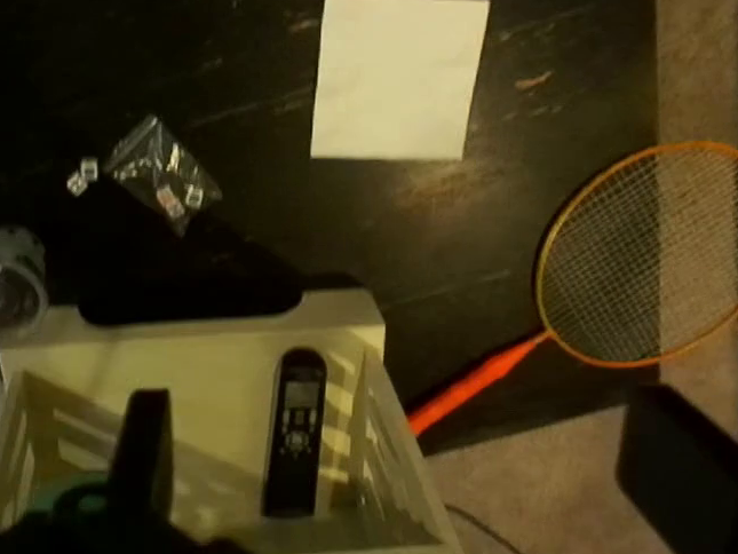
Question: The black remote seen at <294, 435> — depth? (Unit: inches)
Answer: 36.4 inches

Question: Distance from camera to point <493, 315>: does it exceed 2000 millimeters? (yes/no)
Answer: no

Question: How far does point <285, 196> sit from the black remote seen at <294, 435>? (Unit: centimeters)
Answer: 26.4 centimeters

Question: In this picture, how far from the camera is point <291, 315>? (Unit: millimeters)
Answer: 930 millimeters

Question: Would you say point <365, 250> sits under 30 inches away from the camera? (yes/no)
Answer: no

